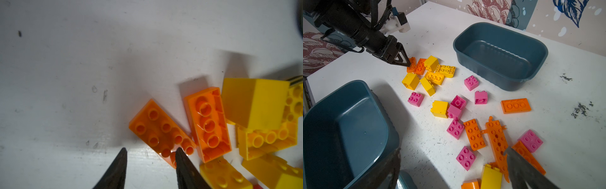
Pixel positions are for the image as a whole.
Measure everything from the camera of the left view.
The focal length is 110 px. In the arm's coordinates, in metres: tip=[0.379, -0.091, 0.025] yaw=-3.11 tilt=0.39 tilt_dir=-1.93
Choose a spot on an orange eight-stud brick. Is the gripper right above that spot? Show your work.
Orange eight-stud brick: pixel (157, 130)
Spot straight below the gripper: (147, 143)
Error right in the image ≈ 0.008 m
Error up in the image ≈ 0.017 m
Image right, in the arm's axes = (cos(yaw), sin(yaw)) = (cos(-3.11), sin(-3.11)) = (-1.000, -0.032)
Image up, in the arm's axes = (-sin(yaw), cos(yaw)) = (0.032, -1.000)
Move = error right * image right + error up * image up = 0.008 * (-1.000, -0.032) + 0.017 * (0.032, -1.000) = (-0.007, -0.017) m
Target = tip + move = (0.379, -0.091) + (-0.007, -0.017) = (0.372, -0.108) m
Distance to move = sqrt((-0.007)^2 + (-0.017)^2) = 0.018 m
Lined up (within 0.02 m)? 0.018 < 0.02, so yes
